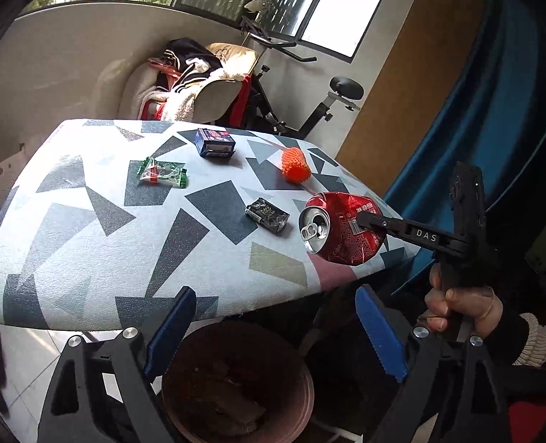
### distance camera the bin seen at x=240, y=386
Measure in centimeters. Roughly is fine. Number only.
42

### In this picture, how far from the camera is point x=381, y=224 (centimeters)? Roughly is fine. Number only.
22

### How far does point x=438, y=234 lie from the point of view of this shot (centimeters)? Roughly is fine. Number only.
16

